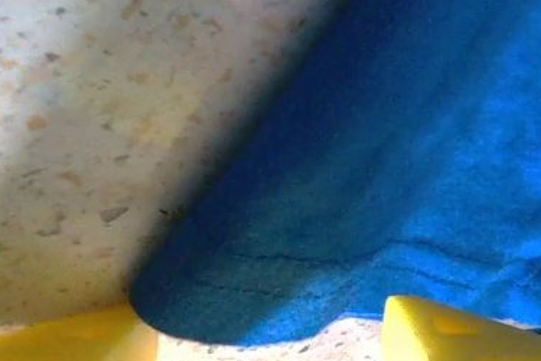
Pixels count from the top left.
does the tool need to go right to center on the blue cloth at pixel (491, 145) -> yes
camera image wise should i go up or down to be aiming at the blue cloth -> up
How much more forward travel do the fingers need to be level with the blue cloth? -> 2.6 centimeters
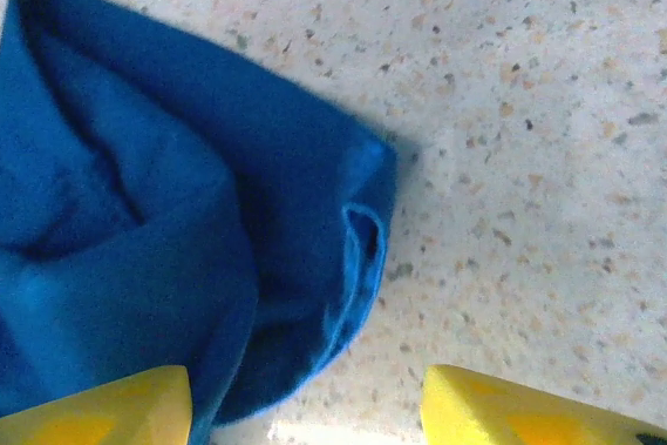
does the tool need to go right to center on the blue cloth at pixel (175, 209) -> no
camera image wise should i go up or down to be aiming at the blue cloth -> up
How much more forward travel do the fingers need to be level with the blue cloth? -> 2.4 centimeters
